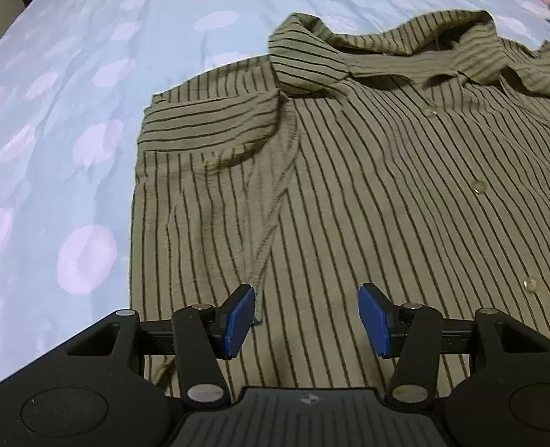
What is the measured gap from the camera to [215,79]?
37.1 centimetres

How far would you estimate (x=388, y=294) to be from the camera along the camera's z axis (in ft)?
0.784

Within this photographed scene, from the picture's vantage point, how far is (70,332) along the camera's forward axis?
0.250 m

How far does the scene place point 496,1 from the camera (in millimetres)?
470

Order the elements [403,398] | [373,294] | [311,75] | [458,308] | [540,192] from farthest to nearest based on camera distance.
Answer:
[311,75] > [540,192] > [458,308] > [373,294] > [403,398]

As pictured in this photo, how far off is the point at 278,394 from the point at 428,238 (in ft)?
0.746

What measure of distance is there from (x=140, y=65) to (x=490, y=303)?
498mm

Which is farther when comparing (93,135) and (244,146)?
(93,135)

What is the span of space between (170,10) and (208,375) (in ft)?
2.061

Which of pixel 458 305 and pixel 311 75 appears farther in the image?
pixel 311 75

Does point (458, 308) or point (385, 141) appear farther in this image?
point (385, 141)

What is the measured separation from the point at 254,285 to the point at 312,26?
1.022ft

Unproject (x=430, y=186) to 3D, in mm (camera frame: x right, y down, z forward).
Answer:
(134, -31, 278)

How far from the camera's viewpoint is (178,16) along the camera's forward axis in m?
0.494

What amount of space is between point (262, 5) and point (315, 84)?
0.259 meters

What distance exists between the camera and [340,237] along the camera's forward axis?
0.263 meters

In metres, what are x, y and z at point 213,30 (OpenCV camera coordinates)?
(-0.099, -0.282, 0.450)

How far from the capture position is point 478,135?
0.301 metres

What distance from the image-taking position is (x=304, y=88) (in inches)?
13.37

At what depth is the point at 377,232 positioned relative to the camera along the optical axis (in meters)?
0.261

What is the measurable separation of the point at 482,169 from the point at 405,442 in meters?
0.304

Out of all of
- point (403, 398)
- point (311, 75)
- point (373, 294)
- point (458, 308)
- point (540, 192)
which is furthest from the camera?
point (311, 75)

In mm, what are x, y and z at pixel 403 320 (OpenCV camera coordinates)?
(39, 31, 100)
